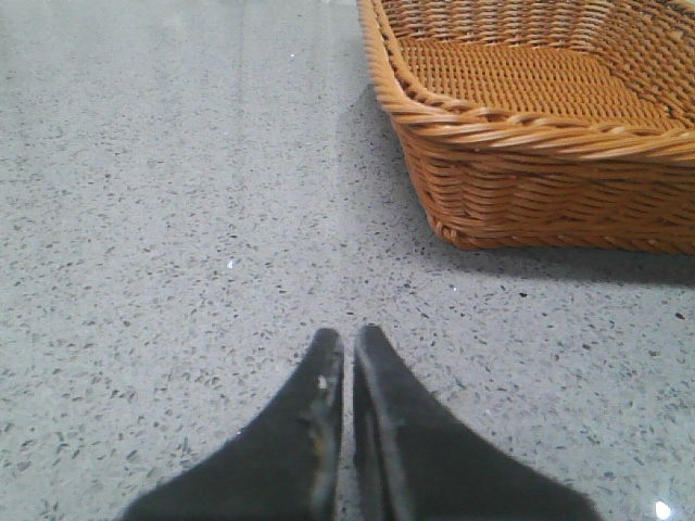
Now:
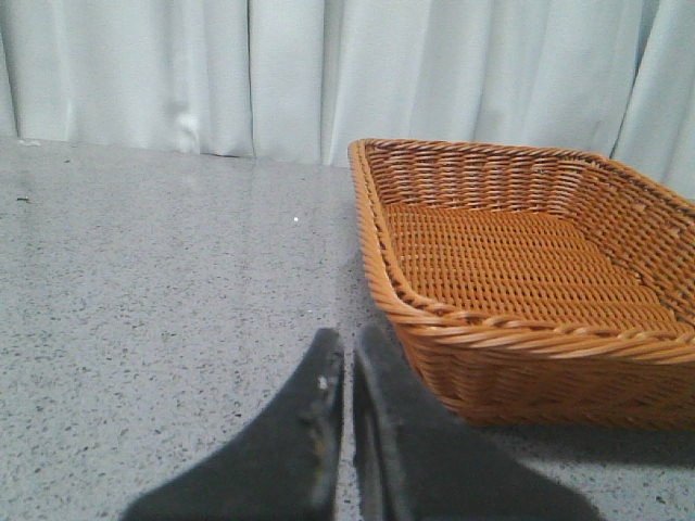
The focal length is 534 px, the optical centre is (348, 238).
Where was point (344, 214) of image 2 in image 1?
[346, 51]
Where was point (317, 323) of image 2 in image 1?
[317, 155]
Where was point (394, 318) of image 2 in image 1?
[403, 119]
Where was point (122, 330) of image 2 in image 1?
[104, 157]
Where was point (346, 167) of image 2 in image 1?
[349, 4]
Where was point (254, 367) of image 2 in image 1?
[249, 194]
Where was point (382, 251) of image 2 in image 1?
[390, 57]
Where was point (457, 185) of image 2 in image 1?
[473, 15]
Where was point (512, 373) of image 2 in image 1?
[531, 185]
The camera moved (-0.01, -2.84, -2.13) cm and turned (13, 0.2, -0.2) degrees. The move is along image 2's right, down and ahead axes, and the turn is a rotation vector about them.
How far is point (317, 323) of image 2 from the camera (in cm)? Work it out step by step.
In image 1: (317, 155)
Lens distortion: small
Without the rotation = (317, 155) rotated by (-13, -0.2, 0.2) degrees = (315, 277)
Parallax in y = 277 - 323 = -46 px
Pixels from centre = 277 - 238 = 39 px
Depth = (focal length · move down - pixels from centre · move ahead) / parallax = (534 · (-2.84) - 39 · (-2.13)) / (-46) = (-1516.56 - (-83.07)) / (-46) = -1433.49 / (-46) = 31.2 cm
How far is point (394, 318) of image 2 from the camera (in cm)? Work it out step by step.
In image 1: (403, 119)
Lens distortion: small
Without the rotation = (403, 119) rotated by (-13, -0.2, 0.2) degrees = (400, 242)
Parallax in y = 242 - 318 = -76 px
Pixels from centre = 242 - 238 = 4 px
Depth = (focal length · move down - pixels from centre · move ahead) / parallax = (534 · (-2.84) - 4 · (-2.13)) / (-76) = (-1516.56 - (-8.52)) / (-76) = -1508.04 / (-76) = 19.8 cm
